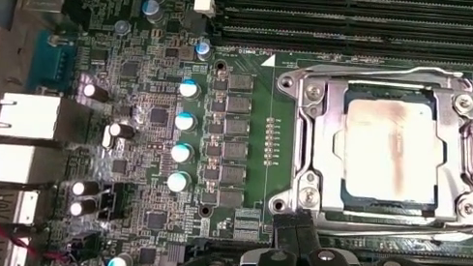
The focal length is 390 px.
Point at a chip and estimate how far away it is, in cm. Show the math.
Location: (229, 198)
Edge pixels: (219, 198), (243, 198)
Size in pixels = 243 - 219 = 24 px
True size ≈ 1.0 cm
Distance from the camera = focal length × true size / size in pixels = 390 × 1.0 / 24 = 16.2 cm
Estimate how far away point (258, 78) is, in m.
0.182
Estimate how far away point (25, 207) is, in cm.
15.3
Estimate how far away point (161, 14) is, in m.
0.185
